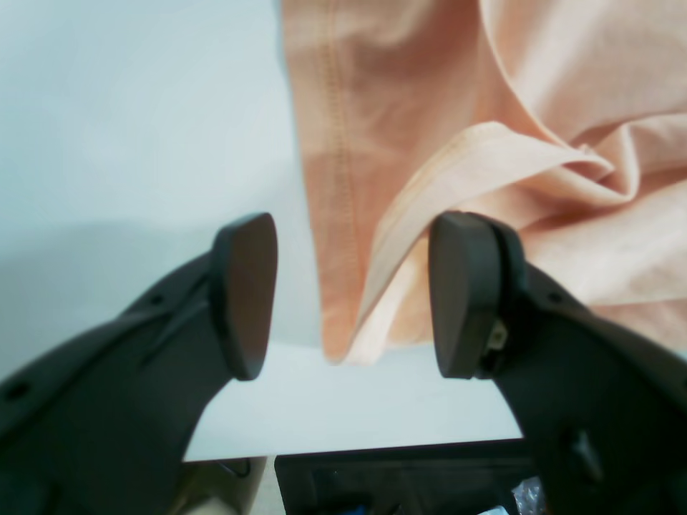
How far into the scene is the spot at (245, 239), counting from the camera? 9.7 centimetres or so.
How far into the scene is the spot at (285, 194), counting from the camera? 17.3 centimetres or so.
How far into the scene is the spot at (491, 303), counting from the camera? 7.9 centimetres or so.
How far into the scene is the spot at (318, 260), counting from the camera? 17.9 centimetres or so.
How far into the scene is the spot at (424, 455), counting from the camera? 53.8 centimetres or so.
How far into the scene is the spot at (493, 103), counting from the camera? 14.5 centimetres or so.
